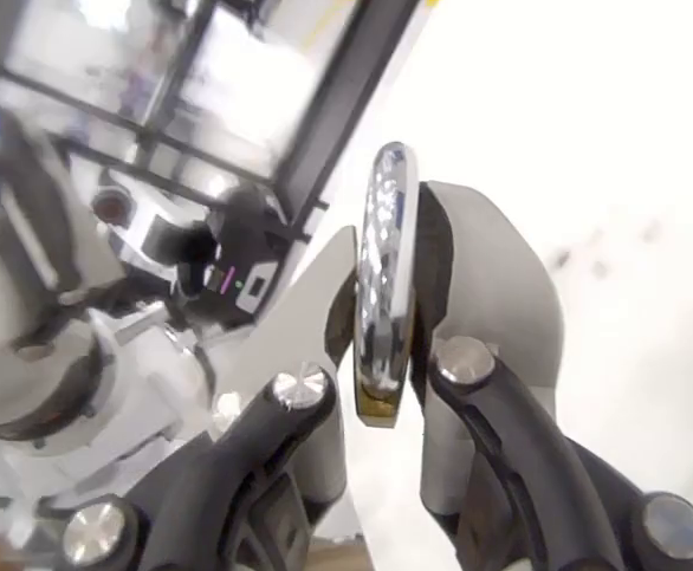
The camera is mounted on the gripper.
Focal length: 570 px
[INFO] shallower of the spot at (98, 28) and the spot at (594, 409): the spot at (594, 409)
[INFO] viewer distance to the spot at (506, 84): 353 mm
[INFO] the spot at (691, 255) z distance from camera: 207 mm
